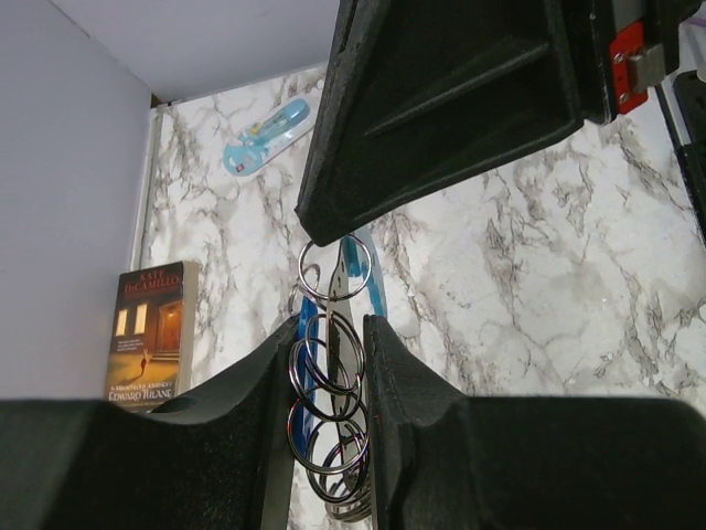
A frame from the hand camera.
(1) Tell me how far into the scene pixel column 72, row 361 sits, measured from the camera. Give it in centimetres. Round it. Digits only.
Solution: 55
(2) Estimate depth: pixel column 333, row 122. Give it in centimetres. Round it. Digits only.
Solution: 11
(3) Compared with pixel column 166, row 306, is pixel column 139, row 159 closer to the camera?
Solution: no
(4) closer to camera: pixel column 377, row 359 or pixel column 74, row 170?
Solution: pixel column 377, row 359
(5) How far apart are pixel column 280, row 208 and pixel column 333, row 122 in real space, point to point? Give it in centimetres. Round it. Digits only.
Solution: 51
